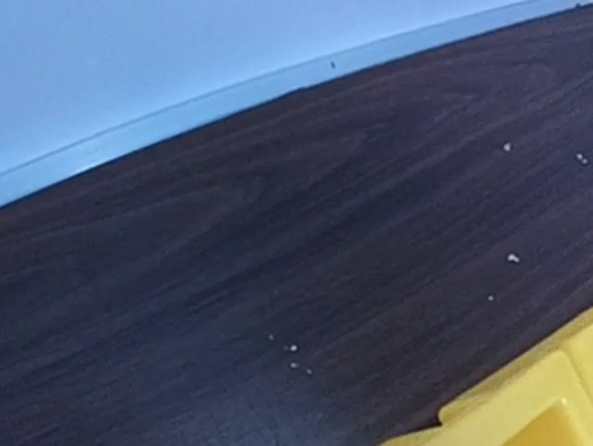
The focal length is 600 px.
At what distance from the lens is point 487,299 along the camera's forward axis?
303 mm

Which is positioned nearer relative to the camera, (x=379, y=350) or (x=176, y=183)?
(x=379, y=350)

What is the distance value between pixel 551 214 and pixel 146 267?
0.238 meters

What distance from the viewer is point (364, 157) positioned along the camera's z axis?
0.348 metres

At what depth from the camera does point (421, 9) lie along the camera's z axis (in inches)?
16.99

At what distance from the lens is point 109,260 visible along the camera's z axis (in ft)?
0.943

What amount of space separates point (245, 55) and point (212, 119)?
0.051 metres

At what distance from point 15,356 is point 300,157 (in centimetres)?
18.8

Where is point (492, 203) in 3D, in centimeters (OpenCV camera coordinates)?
(11.6, -1.2, 34.1)

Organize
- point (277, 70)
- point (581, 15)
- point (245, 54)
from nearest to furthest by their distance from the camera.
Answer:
point (245, 54) → point (277, 70) → point (581, 15)

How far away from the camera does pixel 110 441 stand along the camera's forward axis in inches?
9.36

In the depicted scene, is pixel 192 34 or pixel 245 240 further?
pixel 192 34

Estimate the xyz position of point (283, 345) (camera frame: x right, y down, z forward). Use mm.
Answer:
(-6, 57, 274)

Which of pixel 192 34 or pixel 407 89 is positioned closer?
pixel 192 34

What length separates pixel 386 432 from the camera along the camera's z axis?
256mm

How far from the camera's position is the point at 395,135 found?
362mm

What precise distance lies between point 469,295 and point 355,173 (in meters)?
0.095

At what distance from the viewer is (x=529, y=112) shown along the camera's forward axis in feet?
1.297

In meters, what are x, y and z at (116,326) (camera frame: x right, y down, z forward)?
(-0.084, 0.048, 0.268)

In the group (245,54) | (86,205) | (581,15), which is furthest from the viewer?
(581,15)

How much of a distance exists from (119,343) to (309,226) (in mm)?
115

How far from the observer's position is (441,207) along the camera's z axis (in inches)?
13.15

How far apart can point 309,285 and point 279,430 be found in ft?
0.249
